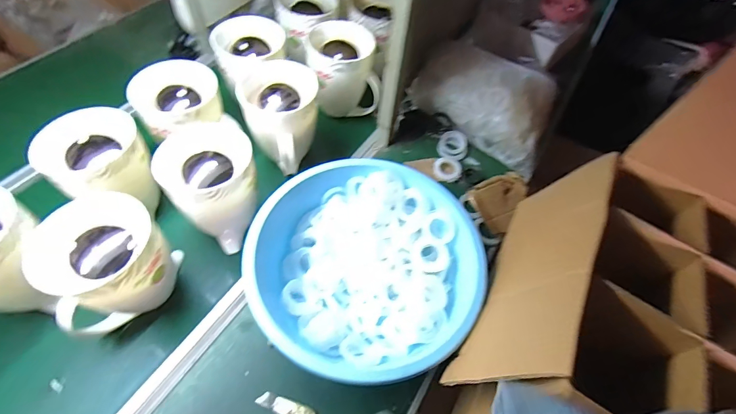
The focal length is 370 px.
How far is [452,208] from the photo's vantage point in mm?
646

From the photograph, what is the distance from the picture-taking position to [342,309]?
2.072 ft

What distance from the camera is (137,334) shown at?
2.102 ft

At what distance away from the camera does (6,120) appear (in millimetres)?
951

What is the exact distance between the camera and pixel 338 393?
57.8 centimetres

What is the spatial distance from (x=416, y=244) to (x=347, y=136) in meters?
0.483

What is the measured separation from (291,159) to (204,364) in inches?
15.58

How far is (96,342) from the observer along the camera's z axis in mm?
610

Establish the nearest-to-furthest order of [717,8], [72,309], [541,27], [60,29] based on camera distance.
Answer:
[72,309], [541,27], [717,8], [60,29]

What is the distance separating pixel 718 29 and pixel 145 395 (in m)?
2.050

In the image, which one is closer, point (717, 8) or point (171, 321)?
point (171, 321)

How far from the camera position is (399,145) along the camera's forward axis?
0.917 metres

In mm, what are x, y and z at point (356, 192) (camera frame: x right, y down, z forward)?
(-21, -29, 696)

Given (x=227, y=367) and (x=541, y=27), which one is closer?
(x=227, y=367)

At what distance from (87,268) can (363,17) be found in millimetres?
751

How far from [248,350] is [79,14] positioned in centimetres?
170.6

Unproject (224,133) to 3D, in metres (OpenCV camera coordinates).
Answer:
(-0.280, -0.144, 0.716)

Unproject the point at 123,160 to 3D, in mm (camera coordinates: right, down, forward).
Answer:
(-400, -77, 597)

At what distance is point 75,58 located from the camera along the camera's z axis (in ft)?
3.370

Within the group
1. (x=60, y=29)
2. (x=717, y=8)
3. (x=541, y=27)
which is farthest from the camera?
(x=60, y=29)

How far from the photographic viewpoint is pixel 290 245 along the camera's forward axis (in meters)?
0.687

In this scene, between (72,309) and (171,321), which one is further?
(171,321)

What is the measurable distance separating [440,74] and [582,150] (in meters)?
0.548
